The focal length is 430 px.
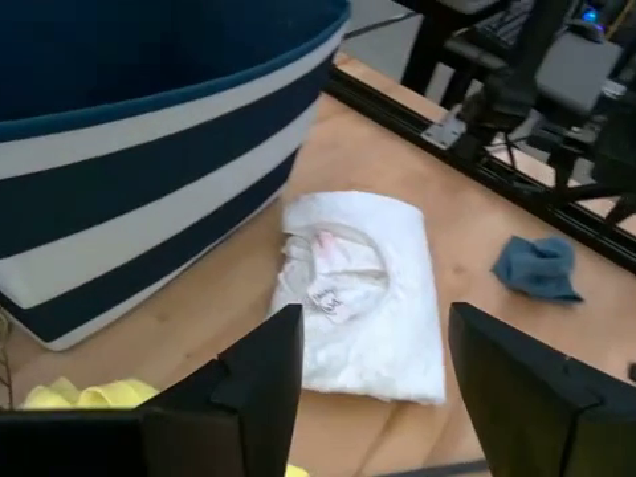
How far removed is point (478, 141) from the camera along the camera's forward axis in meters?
0.73

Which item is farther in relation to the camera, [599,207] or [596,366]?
[599,207]

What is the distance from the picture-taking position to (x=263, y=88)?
0.33 m

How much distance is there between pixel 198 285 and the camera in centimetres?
47.8

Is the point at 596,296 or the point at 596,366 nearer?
the point at 596,366

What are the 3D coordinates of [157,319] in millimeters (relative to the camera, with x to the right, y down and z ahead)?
(-163, 83, 440)

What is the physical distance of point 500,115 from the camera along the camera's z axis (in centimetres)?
68.9

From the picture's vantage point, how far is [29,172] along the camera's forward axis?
23.5 centimetres

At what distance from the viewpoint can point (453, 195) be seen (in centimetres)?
69.5

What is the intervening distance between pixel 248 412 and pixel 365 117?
78.9cm

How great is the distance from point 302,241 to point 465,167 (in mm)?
391

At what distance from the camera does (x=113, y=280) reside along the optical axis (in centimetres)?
37.1

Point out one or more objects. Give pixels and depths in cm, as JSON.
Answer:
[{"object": "white cloth", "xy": [362, 292], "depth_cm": 44.9}]

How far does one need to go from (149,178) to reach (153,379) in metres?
0.20

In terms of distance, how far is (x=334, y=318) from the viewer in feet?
1.38

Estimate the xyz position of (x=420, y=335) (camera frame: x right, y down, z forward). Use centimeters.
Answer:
(10.6, 10.0, 43.8)

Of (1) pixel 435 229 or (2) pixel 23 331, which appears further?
(1) pixel 435 229

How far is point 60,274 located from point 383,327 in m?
0.28
